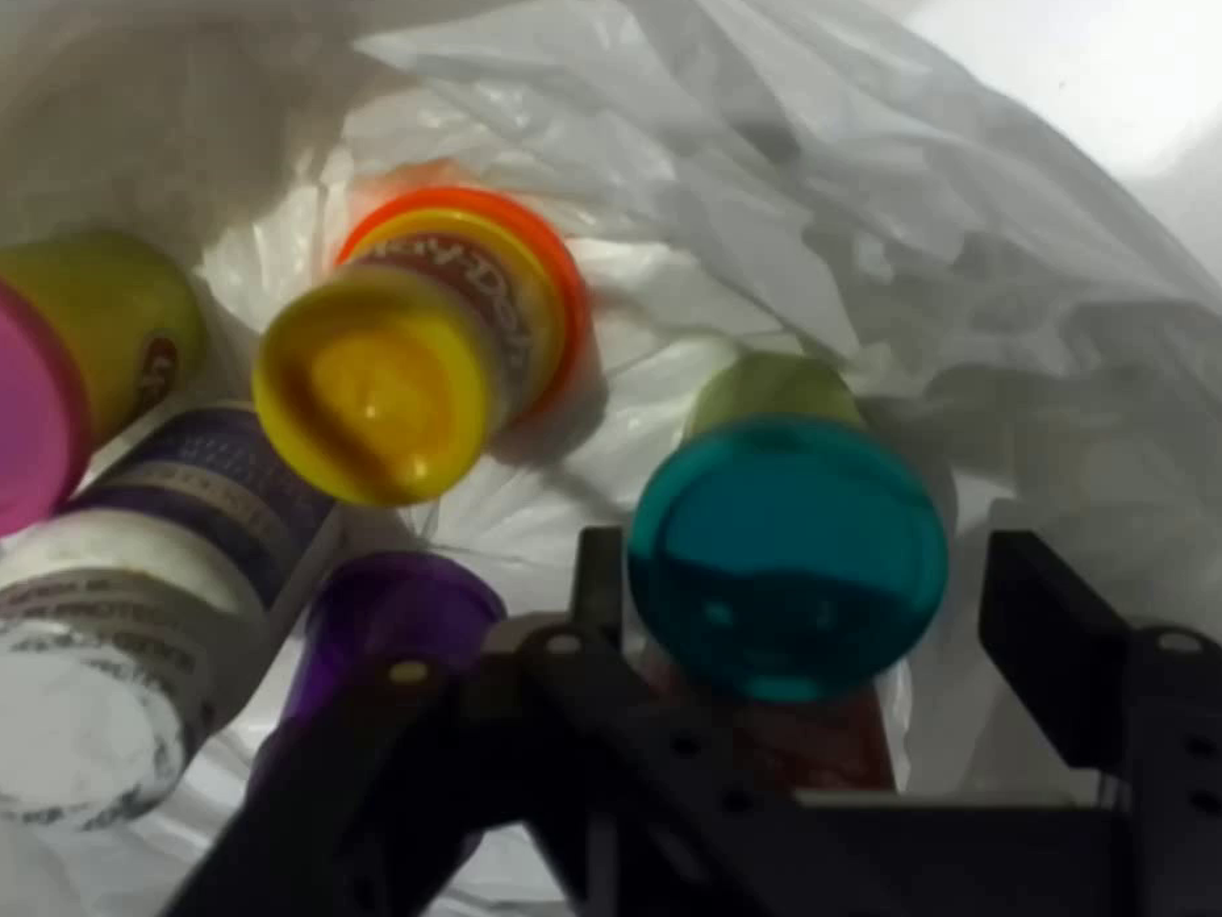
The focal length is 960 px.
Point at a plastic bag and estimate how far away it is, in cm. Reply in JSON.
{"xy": [733, 100], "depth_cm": 13.2}
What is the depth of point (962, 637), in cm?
19.7
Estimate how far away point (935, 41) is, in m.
0.172
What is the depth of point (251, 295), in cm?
20.0
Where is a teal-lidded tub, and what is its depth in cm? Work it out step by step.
Pixel: (785, 562)
Endpoints: (684, 431), (881, 673)
Size in pixels = sqrt((881 - 684)^2 + (673 - 431)^2) = 312 px
True size ≈ 4.9 cm
Distance = focal length * true size / size in pixels = 960 * 4.9 / 312 = 15.1 cm
